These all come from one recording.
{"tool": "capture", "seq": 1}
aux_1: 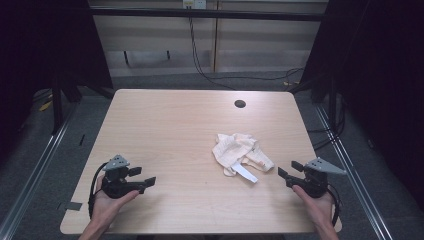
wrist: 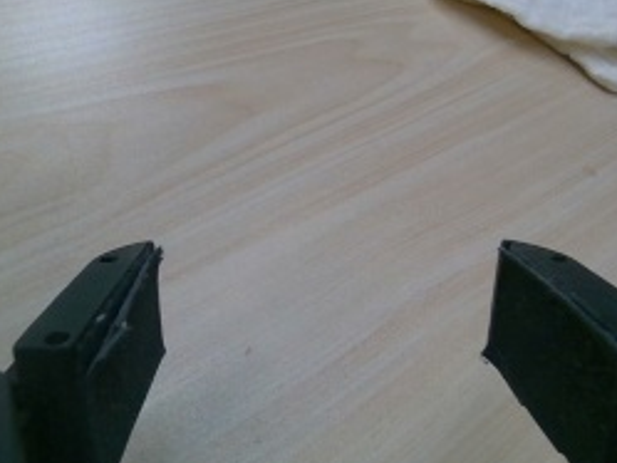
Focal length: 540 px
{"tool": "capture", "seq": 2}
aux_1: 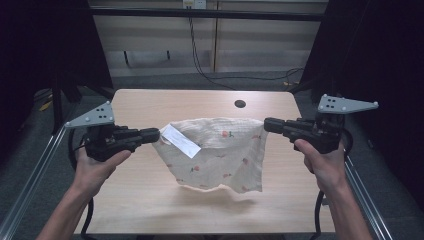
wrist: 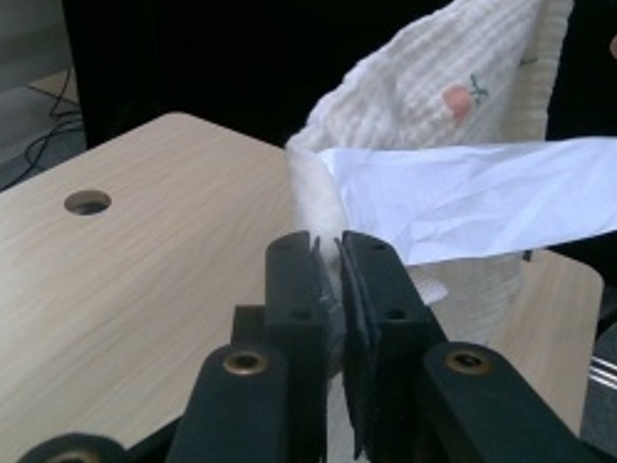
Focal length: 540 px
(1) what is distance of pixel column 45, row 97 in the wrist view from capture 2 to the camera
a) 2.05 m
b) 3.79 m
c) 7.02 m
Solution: a)
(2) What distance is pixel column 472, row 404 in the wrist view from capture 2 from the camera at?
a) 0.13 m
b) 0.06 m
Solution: b)
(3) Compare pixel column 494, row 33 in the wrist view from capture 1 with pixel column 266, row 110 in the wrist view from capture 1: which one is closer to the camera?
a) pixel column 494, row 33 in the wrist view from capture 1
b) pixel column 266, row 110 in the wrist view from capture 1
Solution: b)
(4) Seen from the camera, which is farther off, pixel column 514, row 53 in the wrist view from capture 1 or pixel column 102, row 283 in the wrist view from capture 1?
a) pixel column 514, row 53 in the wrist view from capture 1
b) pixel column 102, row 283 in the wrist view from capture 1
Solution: a)
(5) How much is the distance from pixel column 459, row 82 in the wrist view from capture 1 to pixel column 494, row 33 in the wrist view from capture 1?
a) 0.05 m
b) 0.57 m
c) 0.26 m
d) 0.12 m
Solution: a)
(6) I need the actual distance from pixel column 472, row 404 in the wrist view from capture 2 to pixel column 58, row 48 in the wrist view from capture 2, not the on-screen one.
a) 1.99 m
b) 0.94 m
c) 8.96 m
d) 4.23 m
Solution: a)
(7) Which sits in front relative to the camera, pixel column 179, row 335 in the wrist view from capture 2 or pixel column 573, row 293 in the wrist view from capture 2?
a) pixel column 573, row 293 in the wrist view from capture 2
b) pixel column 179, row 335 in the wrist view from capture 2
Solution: b)
